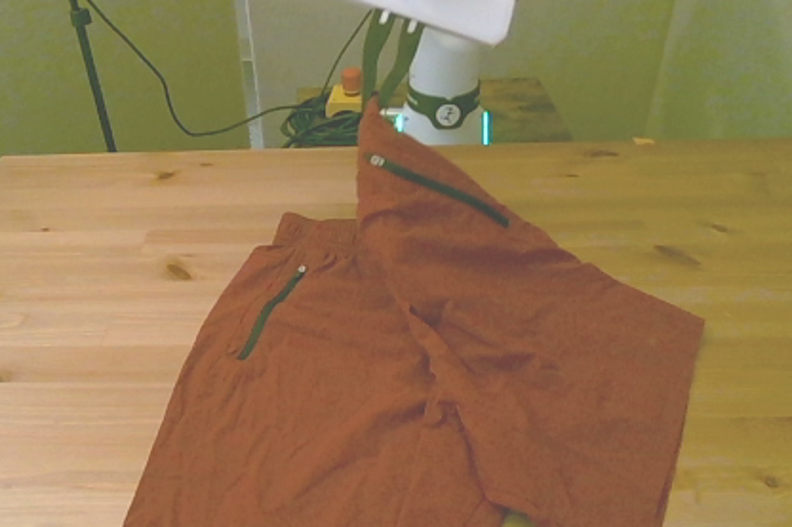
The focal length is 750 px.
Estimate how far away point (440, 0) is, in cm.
69.1
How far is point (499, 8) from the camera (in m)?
0.687
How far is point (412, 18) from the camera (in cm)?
69.6
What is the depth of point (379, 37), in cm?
70.7
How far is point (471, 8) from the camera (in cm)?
68.9
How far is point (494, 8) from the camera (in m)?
0.687
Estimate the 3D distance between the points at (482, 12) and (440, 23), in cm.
3.9
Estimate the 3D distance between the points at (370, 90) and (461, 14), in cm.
10.9
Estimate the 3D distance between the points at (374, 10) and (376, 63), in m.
0.050
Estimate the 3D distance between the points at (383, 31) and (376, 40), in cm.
1.1
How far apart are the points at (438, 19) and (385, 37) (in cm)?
5.2
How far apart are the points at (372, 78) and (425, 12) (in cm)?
7.8
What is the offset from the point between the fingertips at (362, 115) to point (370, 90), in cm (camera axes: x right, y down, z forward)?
0.7, -2.2, -1.4
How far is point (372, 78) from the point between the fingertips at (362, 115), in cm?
3.7
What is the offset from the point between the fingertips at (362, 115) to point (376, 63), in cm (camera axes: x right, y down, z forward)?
1.2, -4.7, -1.8
